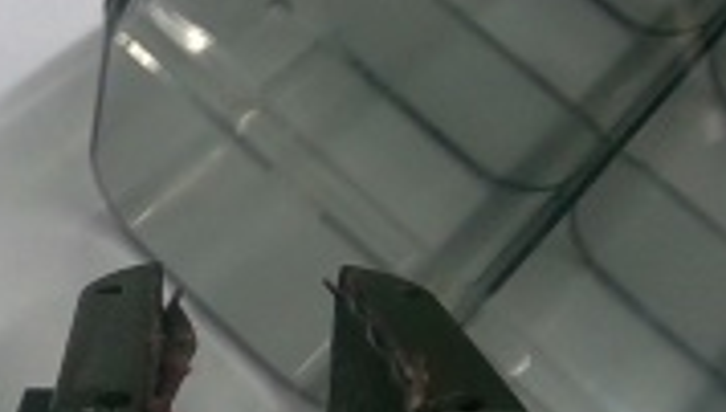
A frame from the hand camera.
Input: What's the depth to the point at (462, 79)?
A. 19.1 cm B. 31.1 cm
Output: A
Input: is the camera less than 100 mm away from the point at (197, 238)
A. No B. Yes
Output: A
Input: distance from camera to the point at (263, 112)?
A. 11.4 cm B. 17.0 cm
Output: B
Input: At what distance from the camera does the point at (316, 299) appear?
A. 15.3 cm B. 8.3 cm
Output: A
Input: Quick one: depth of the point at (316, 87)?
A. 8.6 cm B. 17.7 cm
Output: B
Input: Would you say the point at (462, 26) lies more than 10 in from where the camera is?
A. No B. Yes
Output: A
